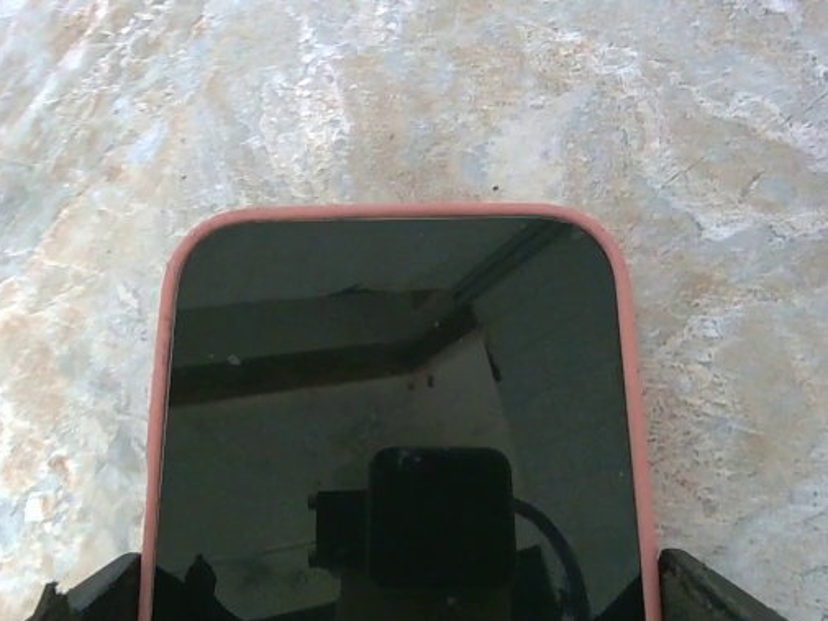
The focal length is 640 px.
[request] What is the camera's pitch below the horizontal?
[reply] 65 deg
